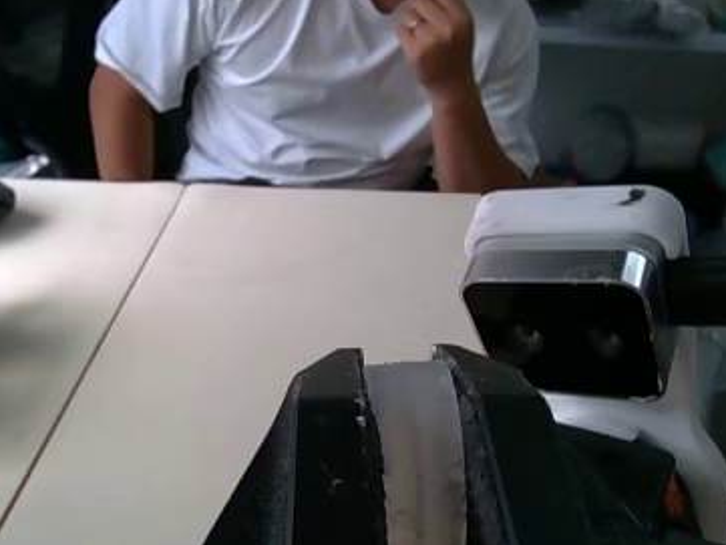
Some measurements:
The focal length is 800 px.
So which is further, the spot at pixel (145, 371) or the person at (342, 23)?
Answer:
Of the spot at pixel (145, 371) and the person at (342, 23), the one farther from the camera is the person at (342, 23).
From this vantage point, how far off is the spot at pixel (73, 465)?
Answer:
In camera coordinates, the spot at pixel (73, 465) has a depth of 402 millimeters.
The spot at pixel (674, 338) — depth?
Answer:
The spot at pixel (674, 338) lies at roughly 177 millimeters from the camera.
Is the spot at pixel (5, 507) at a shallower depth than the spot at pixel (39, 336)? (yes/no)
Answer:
Yes
